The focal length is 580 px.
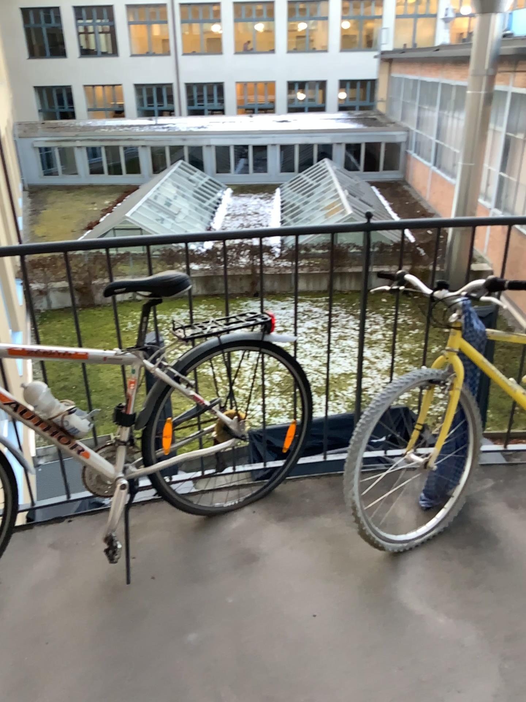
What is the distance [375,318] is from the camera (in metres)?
2.25

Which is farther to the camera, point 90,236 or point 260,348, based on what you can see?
point 260,348

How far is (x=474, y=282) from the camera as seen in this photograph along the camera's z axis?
1.81 metres

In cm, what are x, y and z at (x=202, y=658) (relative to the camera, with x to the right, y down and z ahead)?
(-17, 89, 163)

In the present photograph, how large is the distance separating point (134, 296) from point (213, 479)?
0.83 metres

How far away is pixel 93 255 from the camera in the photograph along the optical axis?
6.00ft

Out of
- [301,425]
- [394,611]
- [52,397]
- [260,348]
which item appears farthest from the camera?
[301,425]

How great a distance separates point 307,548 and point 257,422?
0.49 m

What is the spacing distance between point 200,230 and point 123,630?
1.27 m

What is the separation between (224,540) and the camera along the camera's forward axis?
6.68 feet

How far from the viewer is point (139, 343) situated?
1.87 metres

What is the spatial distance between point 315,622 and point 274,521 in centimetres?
45

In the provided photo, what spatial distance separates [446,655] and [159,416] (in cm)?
112

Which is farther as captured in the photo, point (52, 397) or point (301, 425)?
point (301, 425)

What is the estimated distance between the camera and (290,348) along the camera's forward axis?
2.12 metres

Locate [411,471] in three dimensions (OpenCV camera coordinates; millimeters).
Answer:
(529, 455, 2049)

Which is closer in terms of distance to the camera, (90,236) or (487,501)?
(90,236)

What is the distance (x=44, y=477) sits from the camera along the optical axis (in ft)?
6.97

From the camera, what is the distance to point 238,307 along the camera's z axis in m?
2.08

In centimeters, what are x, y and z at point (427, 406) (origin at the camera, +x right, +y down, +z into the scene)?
(58, 22, 201)

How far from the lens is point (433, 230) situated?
2049 millimetres

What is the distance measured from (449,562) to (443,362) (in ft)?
2.22

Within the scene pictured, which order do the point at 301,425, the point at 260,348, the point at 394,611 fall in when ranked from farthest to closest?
the point at 301,425, the point at 260,348, the point at 394,611
